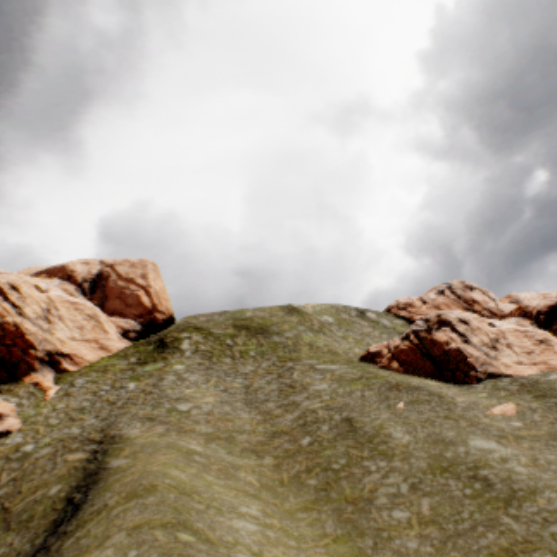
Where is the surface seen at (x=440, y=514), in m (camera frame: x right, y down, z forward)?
(7.24, 10.65, 22.85)

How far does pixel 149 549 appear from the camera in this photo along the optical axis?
18.5 m

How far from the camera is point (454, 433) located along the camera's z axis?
29912 mm

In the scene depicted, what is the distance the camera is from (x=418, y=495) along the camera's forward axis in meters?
24.6

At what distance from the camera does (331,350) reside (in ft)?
173

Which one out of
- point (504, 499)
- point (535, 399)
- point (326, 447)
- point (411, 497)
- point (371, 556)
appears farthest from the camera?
point (535, 399)

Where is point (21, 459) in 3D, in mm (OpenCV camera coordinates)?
(-16170, 11971, 37830)

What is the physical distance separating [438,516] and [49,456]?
1000 inches

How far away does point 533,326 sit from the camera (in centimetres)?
4645

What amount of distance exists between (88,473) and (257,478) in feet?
30.6

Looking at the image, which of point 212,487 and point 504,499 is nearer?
point 504,499

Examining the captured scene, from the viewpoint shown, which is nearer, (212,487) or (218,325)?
(212,487)

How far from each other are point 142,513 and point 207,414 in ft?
58.0

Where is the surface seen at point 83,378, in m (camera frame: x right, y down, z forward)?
(-16.20, 8.97, 50.19)

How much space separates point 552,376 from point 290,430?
1993 cm

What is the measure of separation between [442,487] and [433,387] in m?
15.3

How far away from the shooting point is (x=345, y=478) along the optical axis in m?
27.6

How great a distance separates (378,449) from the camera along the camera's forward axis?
29660mm

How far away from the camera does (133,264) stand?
64797mm

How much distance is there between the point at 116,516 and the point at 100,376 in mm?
29412

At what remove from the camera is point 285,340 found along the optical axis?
181 ft

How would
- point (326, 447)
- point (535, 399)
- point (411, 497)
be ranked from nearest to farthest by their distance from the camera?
point (411, 497) < point (326, 447) < point (535, 399)
